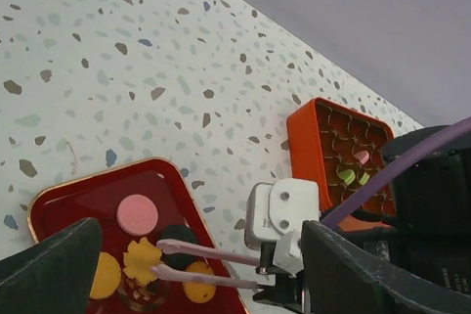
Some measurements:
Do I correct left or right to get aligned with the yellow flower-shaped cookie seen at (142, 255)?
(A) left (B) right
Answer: A
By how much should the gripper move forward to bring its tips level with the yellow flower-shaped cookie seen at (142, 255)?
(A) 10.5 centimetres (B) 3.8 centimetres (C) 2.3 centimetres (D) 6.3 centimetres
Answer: A
